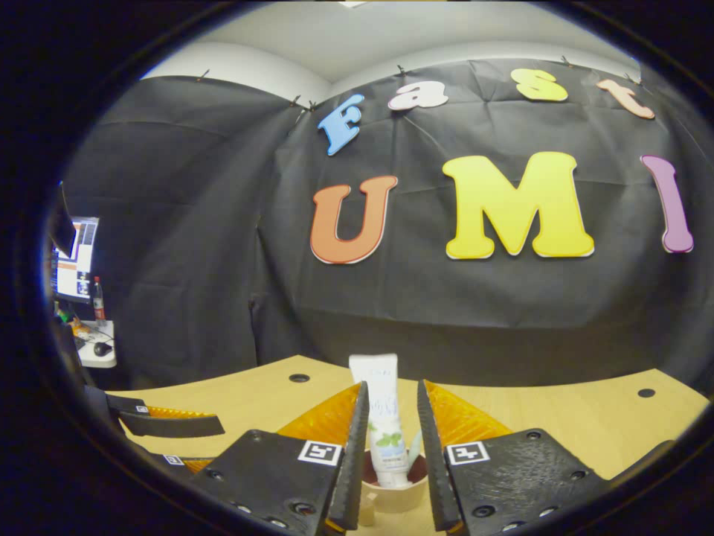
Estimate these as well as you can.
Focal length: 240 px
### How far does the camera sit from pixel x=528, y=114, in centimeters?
41

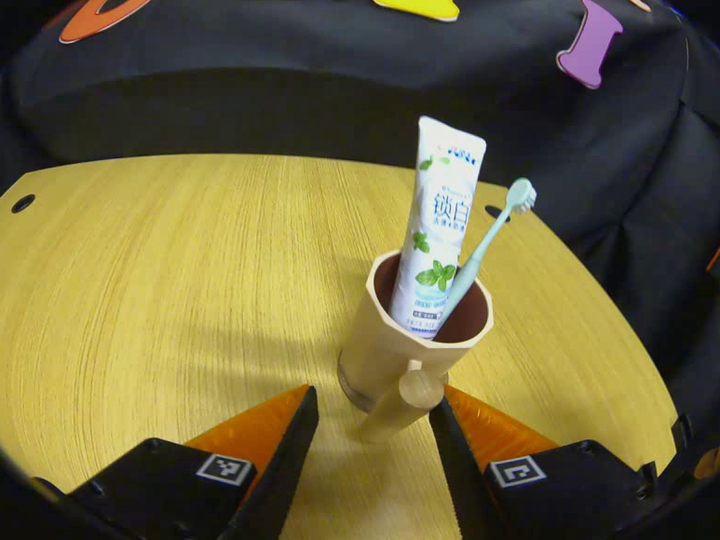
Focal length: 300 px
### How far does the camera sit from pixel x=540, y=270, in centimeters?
42

